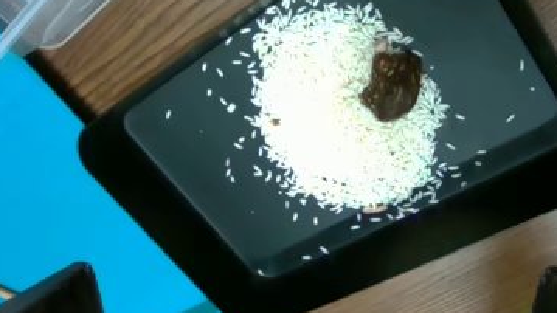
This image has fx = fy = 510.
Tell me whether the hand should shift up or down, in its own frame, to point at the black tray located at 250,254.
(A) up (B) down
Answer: (B)
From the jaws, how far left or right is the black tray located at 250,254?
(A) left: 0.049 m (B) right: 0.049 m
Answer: (A)
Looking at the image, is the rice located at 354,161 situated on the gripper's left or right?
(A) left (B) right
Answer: (B)
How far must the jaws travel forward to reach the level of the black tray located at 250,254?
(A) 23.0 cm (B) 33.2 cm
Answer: (A)
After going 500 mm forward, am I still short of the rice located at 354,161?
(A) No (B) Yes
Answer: (A)
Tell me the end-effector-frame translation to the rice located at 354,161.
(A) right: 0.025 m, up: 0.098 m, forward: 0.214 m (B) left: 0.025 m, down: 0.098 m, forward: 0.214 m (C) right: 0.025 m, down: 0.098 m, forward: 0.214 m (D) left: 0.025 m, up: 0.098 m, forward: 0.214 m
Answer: (C)
